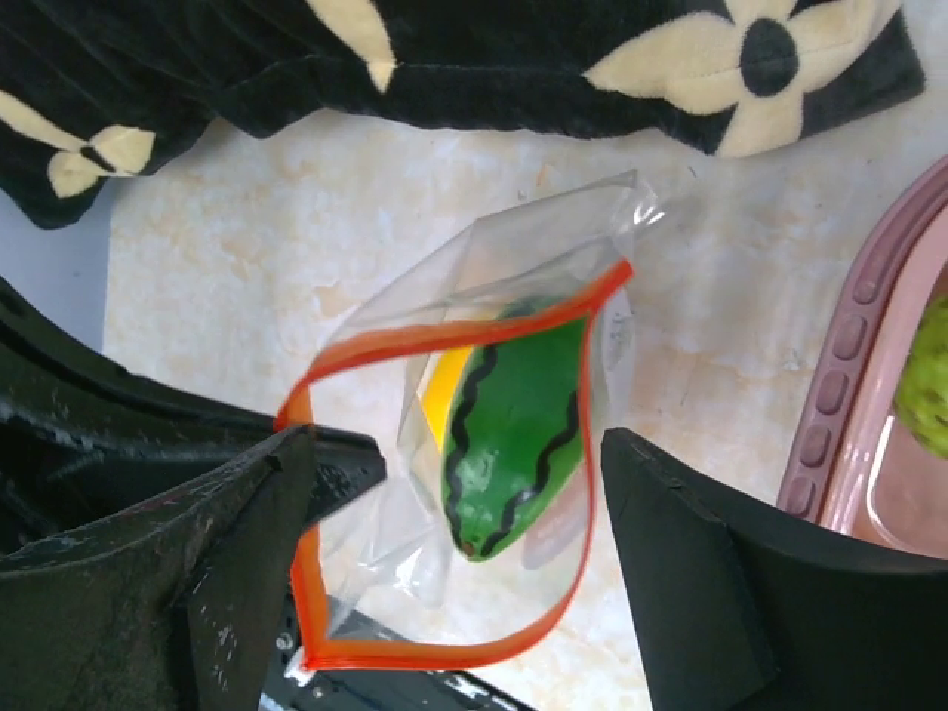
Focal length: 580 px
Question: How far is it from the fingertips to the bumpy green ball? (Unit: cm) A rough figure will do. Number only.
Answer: 20

